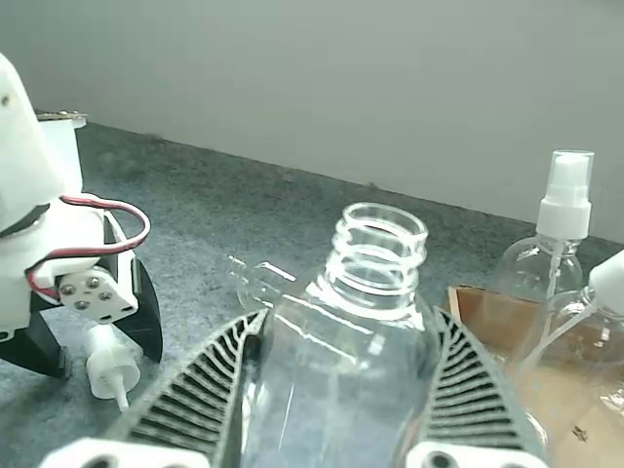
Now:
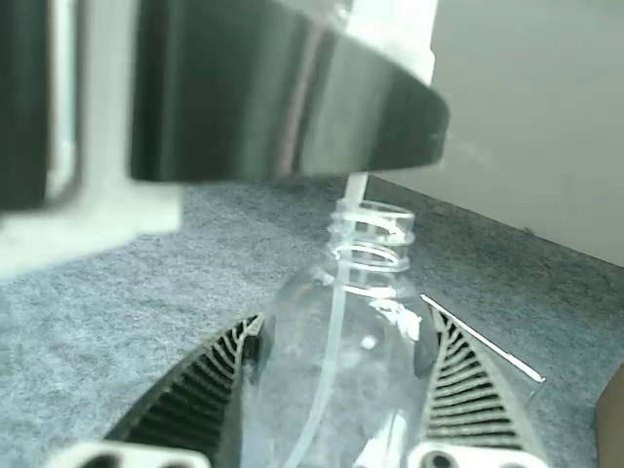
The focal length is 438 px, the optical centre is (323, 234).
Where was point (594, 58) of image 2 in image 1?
[400, 14]
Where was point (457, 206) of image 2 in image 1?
[306, 171]
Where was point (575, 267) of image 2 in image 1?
[414, 212]
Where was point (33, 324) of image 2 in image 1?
out of view
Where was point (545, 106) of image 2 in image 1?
[366, 65]
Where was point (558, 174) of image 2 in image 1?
[388, 128]
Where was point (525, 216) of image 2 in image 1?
[367, 173]
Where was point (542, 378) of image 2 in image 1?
hidden
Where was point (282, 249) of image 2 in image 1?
hidden
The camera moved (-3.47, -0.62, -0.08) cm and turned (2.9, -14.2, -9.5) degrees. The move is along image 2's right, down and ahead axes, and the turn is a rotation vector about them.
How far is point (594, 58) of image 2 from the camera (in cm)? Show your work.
Match in image 1: (400, 14)
Lens distortion: small
With the camera's turn undone = (400, 14) rotated by (-2.9, 14.2, 9.5) degrees = (553, 49)
Parallax in x = 553 - 594 = -41 px
Pixels from centre = 553 - 323 = 230 px
Depth = (focal length · move right - pixels from centre · move ahead) / parallax = (438 · (-3.47) - 230 · (-0.08)) / (-41) = (-1519.86 - (-18.4)) / (-41) = -1501.46 / (-41) = 36.6 cm
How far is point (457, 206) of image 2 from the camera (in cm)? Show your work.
Match in image 1: (306, 171)
Lens distortion: small
With the camera's turn undone = (306, 171) rotated by (-2.9, 14.2, 9.5) degrees = (424, 199)
Parallax in x = 424 - 457 = -33 px
Pixels from centre = 424 - 323 = 101 px
Depth = (focal length · move right - pixels from centre · move ahead) / parallax = (438 · (-3.47) - 101 · (-0.08)) / (-33) = (-1519.86 - (-8.08)) / (-33) = -1511.78 / (-33) = 45.8 cm
